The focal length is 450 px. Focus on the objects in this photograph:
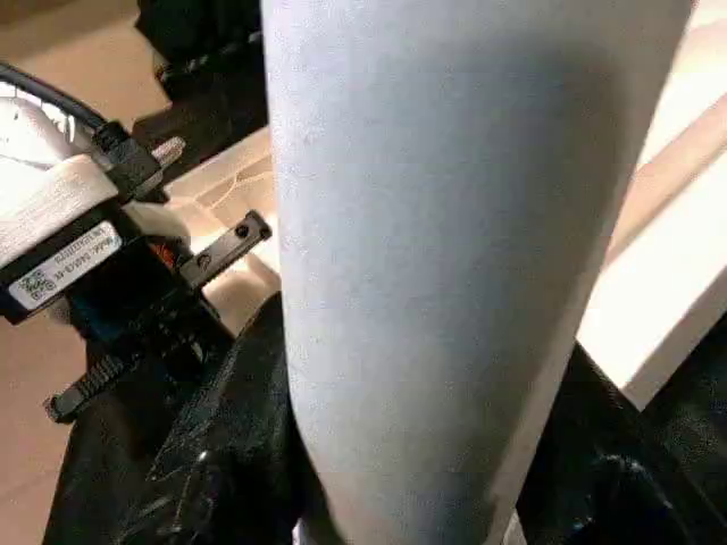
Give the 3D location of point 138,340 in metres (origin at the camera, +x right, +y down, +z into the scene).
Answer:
(-0.095, 0.026, 0.192)

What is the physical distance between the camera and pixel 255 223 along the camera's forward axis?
21.5 centimetres

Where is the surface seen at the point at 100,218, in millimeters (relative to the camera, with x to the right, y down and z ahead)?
(-78, -18, 134)

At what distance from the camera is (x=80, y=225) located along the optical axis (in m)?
0.132

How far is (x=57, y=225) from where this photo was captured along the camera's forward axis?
13.0 centimetres

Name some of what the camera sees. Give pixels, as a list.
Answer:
- leg (453,260)

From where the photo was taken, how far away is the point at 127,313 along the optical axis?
0.186 metres

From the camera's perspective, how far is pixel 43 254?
0.131m

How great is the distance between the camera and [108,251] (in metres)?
0.136

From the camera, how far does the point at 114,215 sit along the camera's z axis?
13.7 centimetres

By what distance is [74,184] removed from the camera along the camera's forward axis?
13.1cm
